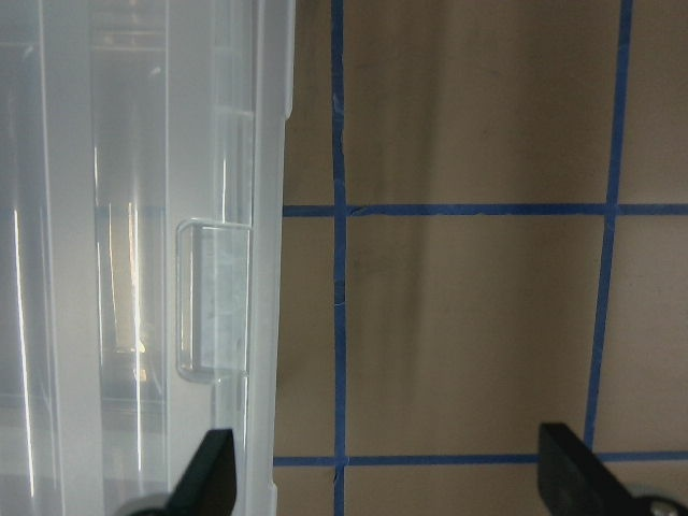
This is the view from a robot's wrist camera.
Seen from the camera, the spot at <570, 161> lies at a depth of 431 mm.
As far as I can tell, the spot at <672, 281> is 452 mm from the camera.
The camera is separated from the spot at <364, 350> by 457 mm.
From where the picture was taken, the spot at <481, 438> is about 476 mm away.
